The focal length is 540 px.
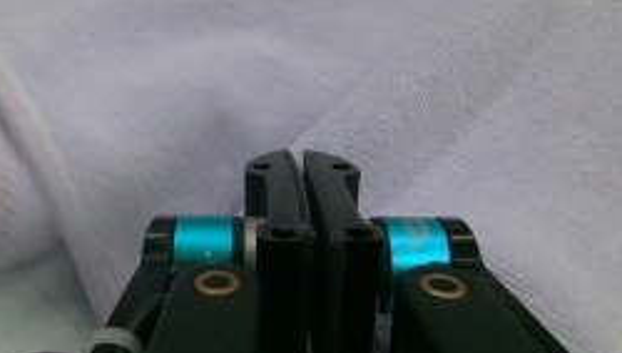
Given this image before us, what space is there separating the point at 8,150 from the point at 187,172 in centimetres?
3.5

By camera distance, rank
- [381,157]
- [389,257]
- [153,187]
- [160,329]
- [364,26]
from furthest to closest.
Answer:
1. [364,26]
2. [381,157]
3. [153,187]
4. [389,257]
5. [160,329]

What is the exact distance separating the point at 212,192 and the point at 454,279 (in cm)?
5.9

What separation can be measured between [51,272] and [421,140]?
0.10m

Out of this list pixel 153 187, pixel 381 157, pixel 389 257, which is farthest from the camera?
pixel 381 157

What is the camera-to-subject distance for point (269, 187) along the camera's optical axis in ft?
0.29

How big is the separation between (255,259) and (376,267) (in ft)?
0.06

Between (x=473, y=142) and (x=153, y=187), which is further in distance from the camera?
(x=473, y=142)

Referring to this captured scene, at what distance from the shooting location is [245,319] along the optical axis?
0.211 ft

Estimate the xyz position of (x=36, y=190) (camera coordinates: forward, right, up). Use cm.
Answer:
(9.4, -5.1, -0.3)

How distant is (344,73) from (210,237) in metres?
0.10

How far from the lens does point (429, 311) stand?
0.227ft

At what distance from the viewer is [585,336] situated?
99 millimetres

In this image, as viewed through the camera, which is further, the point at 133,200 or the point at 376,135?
the point at 376,135

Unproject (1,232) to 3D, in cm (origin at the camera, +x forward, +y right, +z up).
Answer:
(9.3, -5.7, -1.0)

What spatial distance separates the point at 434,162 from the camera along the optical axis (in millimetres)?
131

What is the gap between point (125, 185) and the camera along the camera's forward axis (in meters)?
0.10

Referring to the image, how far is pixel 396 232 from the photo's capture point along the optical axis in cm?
8.5

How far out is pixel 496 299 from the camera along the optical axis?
7.2 centimetres

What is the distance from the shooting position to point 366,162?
0.12 meters

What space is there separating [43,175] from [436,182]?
0.08 meters

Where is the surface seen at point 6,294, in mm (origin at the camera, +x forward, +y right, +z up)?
(121, -73, -28)

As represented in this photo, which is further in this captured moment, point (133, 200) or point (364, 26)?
point (364, 26)
